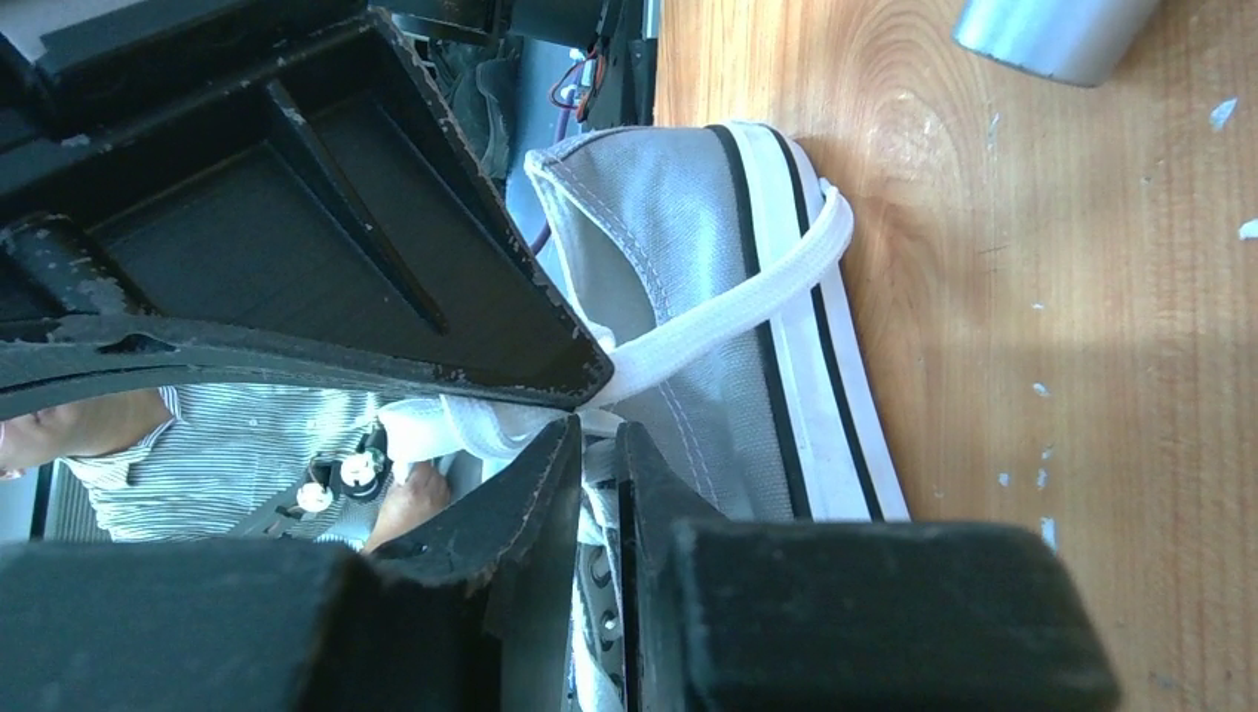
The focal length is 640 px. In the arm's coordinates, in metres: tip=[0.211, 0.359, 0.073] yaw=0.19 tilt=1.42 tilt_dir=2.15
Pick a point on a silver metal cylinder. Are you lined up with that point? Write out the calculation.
Silver metal cylinder: at (1059, 37)
Where the gripper would land if lowered straight down: (679, 434)
Error right in the picture ≈ 0.092 m
Error up in the picture ≈ 0.046 m
Picture right, in the arm's axes = (cos(yaw), sin(yaw)) = (cos(0.19), sin(0.19)) = (0.982, 0.189)
Picture up, in the arm's axes = (-sin(yaw), cos(yaw)) = (-0.189, 0.982)
Move = error right * picture right + error up * picture up = 0.092 * (0.982, 0.189) + 0.046 * (-0.189, 0.982) = (0.082, 0.063) m
Target = tip + move = (0.211, 0.359) + (0.082, 0.063) = (0.293, 0.422) m
Length of the move = sqrt(0.082^2 + 0.063^2) = 0.103 m
Lined up (within 0.02 m)? 0.103 >= 0.02, so no
